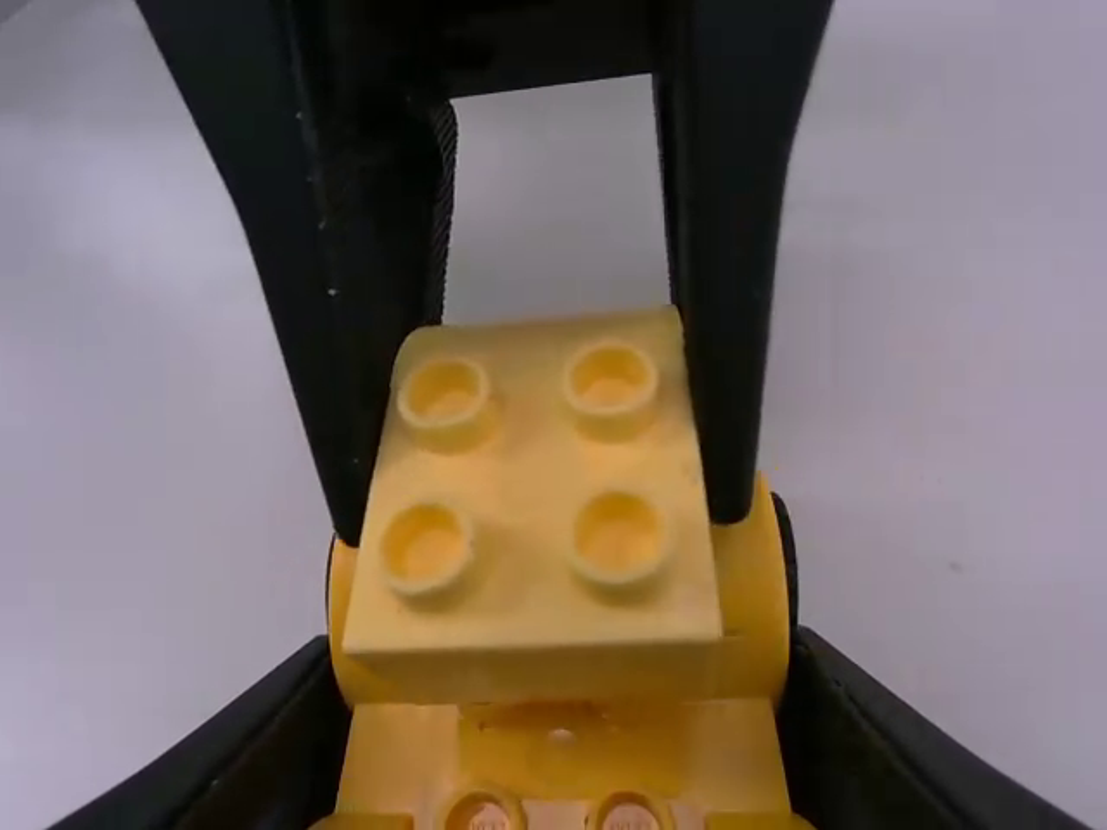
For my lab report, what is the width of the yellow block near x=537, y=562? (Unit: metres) 0.033 metres
